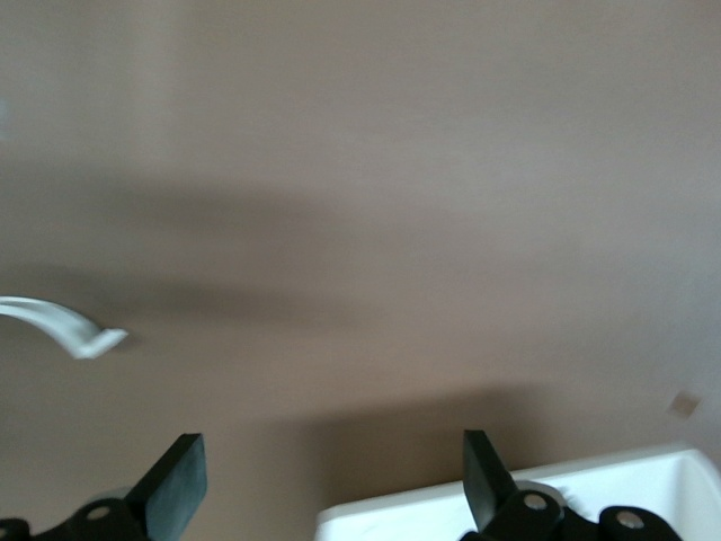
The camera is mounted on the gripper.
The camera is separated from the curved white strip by 363 millimetres.
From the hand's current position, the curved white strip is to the left.
